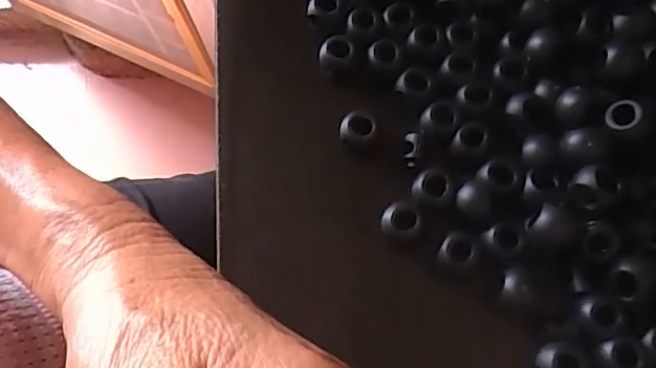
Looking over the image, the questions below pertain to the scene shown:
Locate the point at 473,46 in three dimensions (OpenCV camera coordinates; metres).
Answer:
(0.055, -0.052, 0.218)

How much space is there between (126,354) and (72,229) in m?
0.051

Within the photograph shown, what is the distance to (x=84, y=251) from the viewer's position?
0.535ft

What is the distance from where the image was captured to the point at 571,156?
0.639 feet

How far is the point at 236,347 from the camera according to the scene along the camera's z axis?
0.130 metres

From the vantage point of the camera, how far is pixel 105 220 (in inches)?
6.67

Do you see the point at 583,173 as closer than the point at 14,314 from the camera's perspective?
Yes

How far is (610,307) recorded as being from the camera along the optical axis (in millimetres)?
185

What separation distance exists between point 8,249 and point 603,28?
21.2 cm

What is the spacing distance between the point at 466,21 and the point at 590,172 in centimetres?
7.4

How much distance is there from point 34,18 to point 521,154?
1.036 metres

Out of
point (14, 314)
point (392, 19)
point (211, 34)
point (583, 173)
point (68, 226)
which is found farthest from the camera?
point (211, 34)

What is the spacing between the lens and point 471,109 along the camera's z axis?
21.0 centimetres

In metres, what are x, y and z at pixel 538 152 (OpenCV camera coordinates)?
(0.073, -0.011, 0.203)

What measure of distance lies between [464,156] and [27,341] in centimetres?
23.7

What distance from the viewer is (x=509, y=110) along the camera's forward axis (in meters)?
0.208

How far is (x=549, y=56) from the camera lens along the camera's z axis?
0.207 meters

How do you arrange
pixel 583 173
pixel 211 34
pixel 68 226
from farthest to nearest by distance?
pixel 211 34 → pixel 583 173 → pixel 68 226

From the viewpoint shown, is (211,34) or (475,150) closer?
(475,150)

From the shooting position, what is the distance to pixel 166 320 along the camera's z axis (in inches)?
5.41

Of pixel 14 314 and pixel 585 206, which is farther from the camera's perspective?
pixel 14 314

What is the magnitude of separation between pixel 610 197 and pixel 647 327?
0.043m

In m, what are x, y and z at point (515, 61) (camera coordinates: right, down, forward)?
(0.069, -0.045, 0.213)
